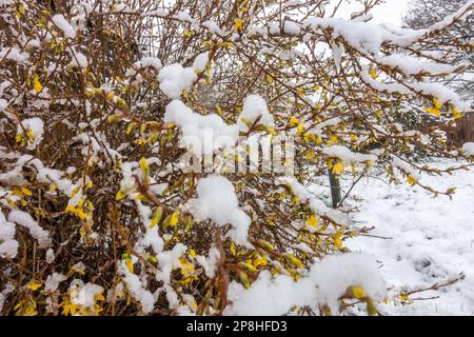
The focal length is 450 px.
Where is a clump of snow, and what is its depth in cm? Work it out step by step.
Position in the image: (309, 286)
Opposite edges: (226, 308), (378, 272)
Apparent span = sqrt((378 - 226)^2 + (308 - 272)^2) = 156 px
True span: about 16.0 cm
Depth = focal length * true span / apparent span = 450 * 16.0 / 156 = 46.2 cm
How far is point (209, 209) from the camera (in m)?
0.485
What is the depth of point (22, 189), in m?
0.629
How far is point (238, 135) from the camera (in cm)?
55.3
